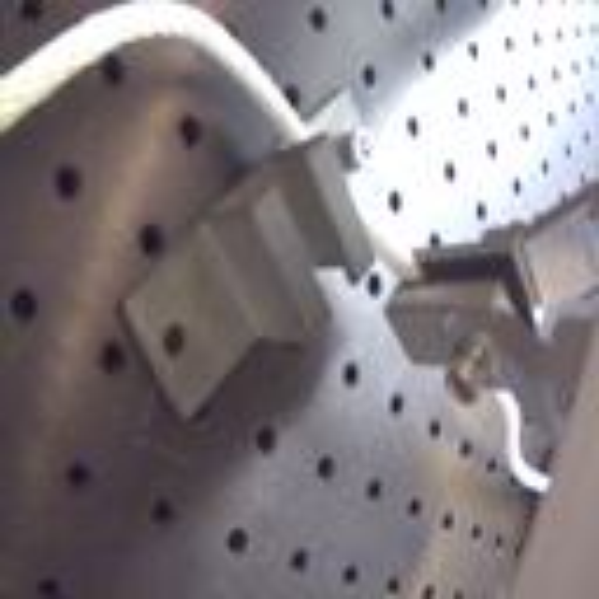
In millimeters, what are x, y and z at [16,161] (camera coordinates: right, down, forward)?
(-67, -25, 99)

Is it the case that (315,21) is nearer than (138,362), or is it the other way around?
(138,362)

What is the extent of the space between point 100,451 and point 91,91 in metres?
0.067

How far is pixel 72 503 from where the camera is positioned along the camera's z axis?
10.9cm

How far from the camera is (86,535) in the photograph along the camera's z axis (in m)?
0.111

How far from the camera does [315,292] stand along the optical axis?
4.64 inches

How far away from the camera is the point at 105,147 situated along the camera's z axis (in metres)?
0.112

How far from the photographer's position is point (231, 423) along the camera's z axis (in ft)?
0.443

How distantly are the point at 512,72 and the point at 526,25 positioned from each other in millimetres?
32

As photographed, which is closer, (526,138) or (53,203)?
(53,203)

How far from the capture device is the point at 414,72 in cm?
17.7

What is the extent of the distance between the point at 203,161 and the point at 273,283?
3.4 centimetres

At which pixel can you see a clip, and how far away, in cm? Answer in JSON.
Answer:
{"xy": [236, 269], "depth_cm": 12.5}

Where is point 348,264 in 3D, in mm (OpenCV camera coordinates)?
(11, -7, 125)

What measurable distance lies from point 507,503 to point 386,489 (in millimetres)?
94

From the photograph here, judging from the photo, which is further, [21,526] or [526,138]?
[526,138]

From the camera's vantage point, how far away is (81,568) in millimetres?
110

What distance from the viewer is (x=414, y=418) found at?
18.0cm
